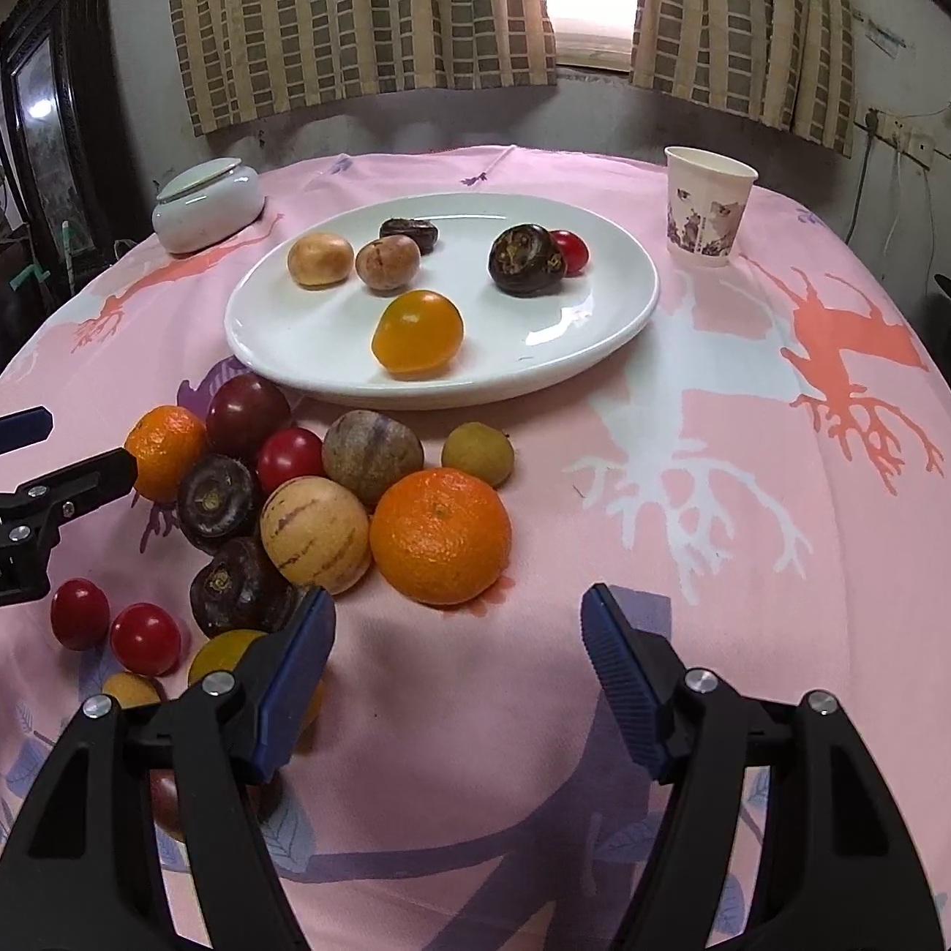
Input: Imagine wiping the image blank with a sideways stroke beginning at the right border. Does the red tomato at (143, 635) vanish ahead of the centre point?
Output: no
Input: Would someone be mistaken to describe the paper cup at (708, 186) as smaller than the red tomato at (143, 635)?
Output: yes
Input: In pixel coordinates, is x of the red tomato at (143, 635) minus x of the paper cup at (708, 186) negative or positive?
Output: negative
Input: Would the larger orange at (440, 529) have to move leftward in the image to sit directly above or below the paper cup at (708, 186)?
Output: no
Input: Set down on a tray, which would leave less free space on it, the red tomato at (143, 635) or the paper cup at (708, 186)?
Output: the paper cup
